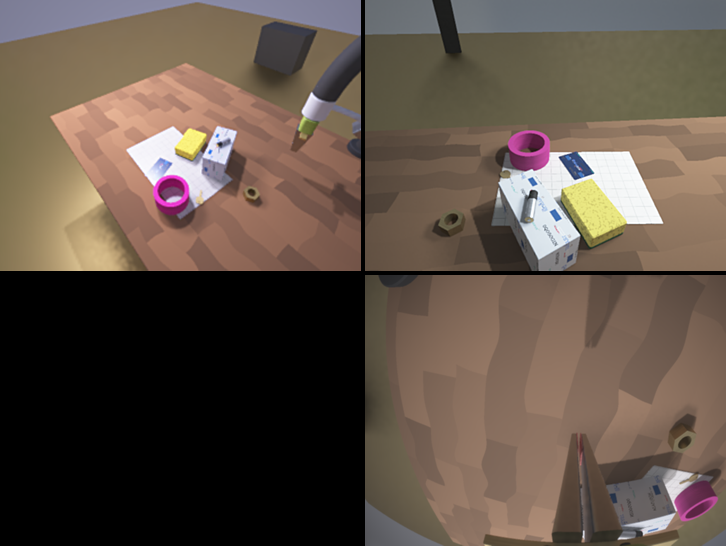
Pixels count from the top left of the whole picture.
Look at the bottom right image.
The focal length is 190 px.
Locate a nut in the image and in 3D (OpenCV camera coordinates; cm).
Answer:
(679, 434), at (18.4, 3.4, 20.8)

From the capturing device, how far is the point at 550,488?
0.310 meters

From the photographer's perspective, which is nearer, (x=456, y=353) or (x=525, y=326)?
(x=525, y=326)

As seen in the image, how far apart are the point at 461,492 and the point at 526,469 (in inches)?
7.51

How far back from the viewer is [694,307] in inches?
5.46

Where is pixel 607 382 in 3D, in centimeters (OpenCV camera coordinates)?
(7.1, -3.2, 20.2)

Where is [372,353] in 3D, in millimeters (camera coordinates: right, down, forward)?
(-1258, -399, 887)

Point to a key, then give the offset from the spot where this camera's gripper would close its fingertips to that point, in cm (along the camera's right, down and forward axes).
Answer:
(690, 479), offset (26.2, 11.6, 12.6)

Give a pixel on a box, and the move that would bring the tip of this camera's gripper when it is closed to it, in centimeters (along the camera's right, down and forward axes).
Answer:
(641,504), offset (12.0, 12.4, 9.0)

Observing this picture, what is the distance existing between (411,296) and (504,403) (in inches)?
7.62

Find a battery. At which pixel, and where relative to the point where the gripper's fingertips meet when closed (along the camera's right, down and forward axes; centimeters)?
(631,534), offset (9.9, 16.6, 7.0)

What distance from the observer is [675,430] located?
0.714 ft

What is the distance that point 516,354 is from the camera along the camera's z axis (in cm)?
19.7

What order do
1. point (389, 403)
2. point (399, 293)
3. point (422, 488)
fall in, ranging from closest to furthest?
point (399, 293) < point (422, 488) < point (389, 403)

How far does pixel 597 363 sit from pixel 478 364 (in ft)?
0.448

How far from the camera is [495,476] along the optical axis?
307 millimetres

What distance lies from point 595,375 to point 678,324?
117mm

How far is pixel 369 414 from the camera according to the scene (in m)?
1.188

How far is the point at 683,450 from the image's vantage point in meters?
0.218

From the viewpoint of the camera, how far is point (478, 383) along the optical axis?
21.9 centimetres

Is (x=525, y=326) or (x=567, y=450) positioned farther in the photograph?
(x=567, y=450)
